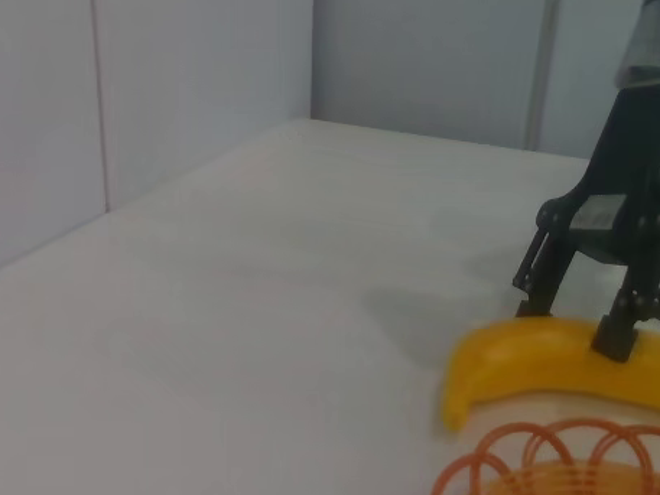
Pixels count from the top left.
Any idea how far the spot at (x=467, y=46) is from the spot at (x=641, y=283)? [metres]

0.532 metres.

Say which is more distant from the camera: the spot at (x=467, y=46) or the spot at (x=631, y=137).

The spot at (x=467, y=46).

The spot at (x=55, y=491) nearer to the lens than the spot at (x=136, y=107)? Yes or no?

Yes.

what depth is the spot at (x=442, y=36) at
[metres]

0.922 metres.

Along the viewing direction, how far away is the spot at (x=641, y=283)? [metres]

0.435 metres.

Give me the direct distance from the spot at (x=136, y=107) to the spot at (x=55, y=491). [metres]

0.368 metres.

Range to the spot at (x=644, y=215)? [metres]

0.433 metres.

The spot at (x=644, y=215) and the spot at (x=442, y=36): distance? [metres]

0.532 metres.

